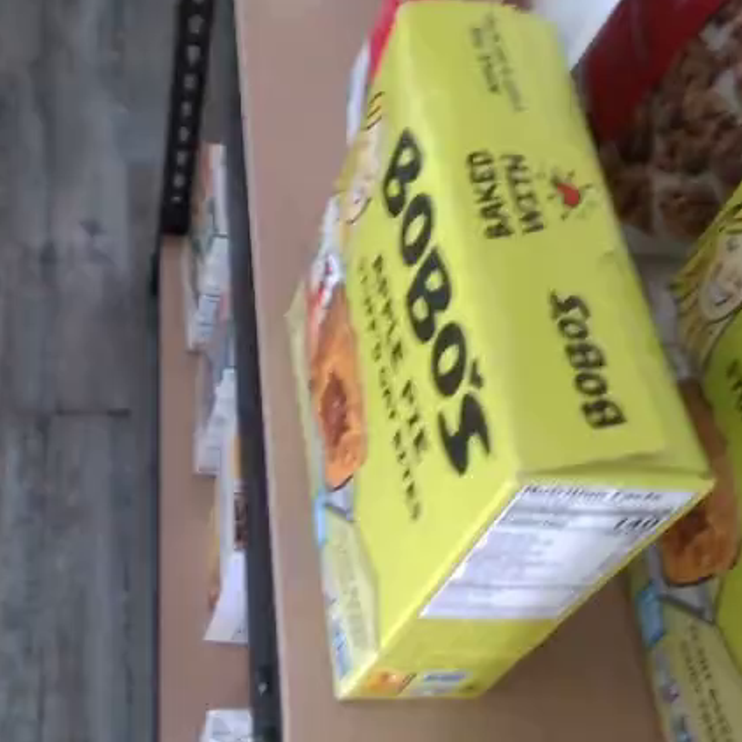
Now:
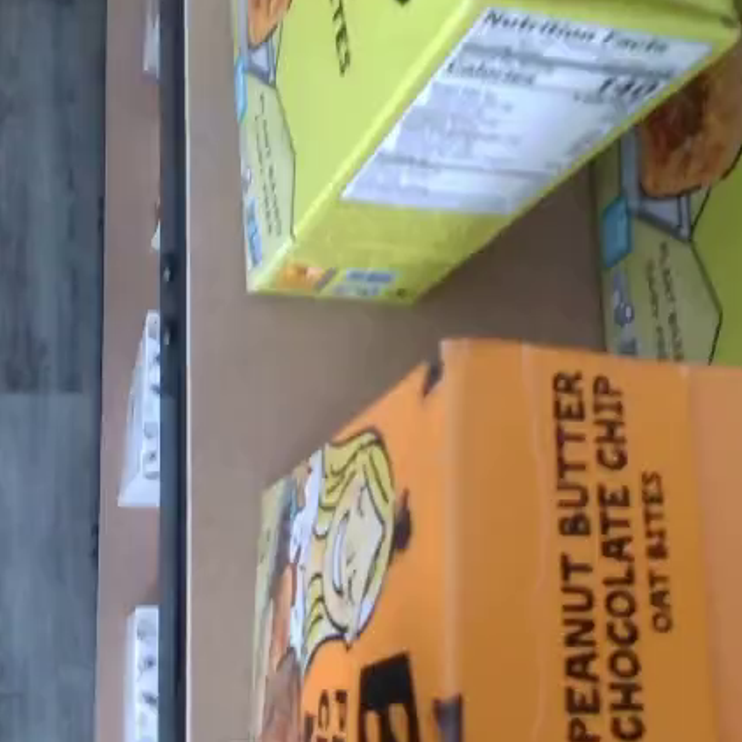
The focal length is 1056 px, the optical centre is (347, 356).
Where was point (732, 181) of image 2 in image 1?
[739, 572]
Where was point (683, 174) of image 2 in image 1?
[698, 565]
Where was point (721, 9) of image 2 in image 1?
[697, 468]
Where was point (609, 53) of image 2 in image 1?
[619, 503]
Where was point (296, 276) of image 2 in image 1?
[380, 683]
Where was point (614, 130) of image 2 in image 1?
[633, 551]
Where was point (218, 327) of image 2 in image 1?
[314, 733]
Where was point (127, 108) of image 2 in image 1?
[180, 509]
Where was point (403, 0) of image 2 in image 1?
[461, 471]
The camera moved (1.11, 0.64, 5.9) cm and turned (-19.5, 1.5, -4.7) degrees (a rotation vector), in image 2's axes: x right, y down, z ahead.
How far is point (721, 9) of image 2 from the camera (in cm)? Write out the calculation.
Same point in image 1: (697, 468)
Lens distortion: small
With the camera's turn undone = (697, 468) rotated by (19.5, -1.5, 4.7) degrees = (677, 133)
Shift in y = 133 - 9 = 124 px
Pixels from centre = 133 - 356 = -223 px
Depth = (focal length * move down - pixels from centre * move ahead) / shift = (1056 * 0.64 - (-223) * 5.9) / 124 = (675.84 - (-1315.7)) / 124 = 1991.54 / 124 = 16.1 cm
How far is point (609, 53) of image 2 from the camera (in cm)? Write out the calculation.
Same point in image 1: (619, 503)
Lens distortion: small
With the camera's turn undone = (619, 503) rotated by (19.5, -1.5, 4.7) degrees = (593, 161)
Shift in y = 161 - 53 = 108 px
Pixels from centre = 161 - 356 = -195 px
Depth = (focal length * move down - pixels from centre * move ahead) / shift = (1056 * 0.64 - (-195) * 5.9) / 108 = (675.84 - (-1150.5)) / 108 = 1826.34 / 108 = 16.9 cm
